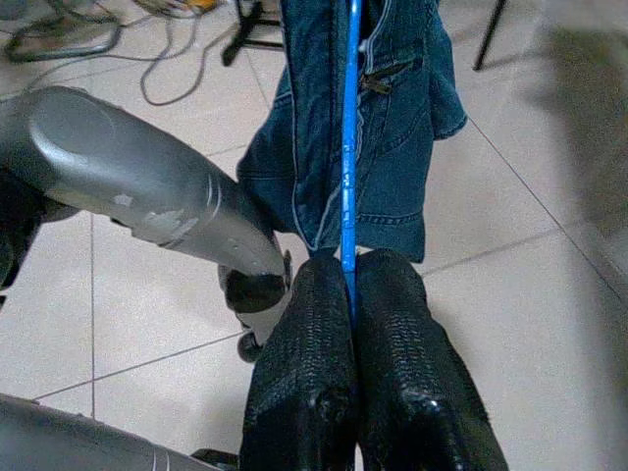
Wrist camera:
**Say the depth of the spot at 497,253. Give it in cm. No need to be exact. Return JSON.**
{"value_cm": 88}

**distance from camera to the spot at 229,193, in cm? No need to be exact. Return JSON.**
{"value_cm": 39}

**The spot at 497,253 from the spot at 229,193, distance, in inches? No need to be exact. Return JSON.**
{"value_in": 28}

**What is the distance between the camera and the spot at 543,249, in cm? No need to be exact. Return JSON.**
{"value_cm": 88}

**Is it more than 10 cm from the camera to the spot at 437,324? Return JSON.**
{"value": false}

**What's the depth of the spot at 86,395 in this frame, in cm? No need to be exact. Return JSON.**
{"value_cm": 80}

